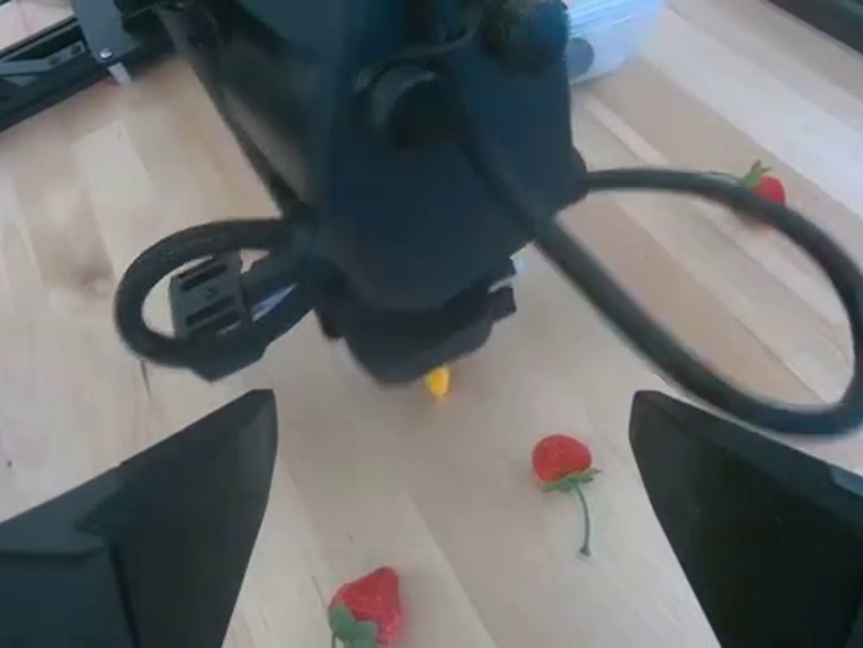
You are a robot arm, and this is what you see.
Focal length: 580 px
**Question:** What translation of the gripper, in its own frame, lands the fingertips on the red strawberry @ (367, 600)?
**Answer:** 1.2 in to the left; 5.4 in down; 3.5 in forward

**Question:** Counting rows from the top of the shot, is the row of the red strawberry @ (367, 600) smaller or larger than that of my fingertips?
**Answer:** larger

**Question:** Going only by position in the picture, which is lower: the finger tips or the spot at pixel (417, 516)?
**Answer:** the spot at pixel (417, 516)

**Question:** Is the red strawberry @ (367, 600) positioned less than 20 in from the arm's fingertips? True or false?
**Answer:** true

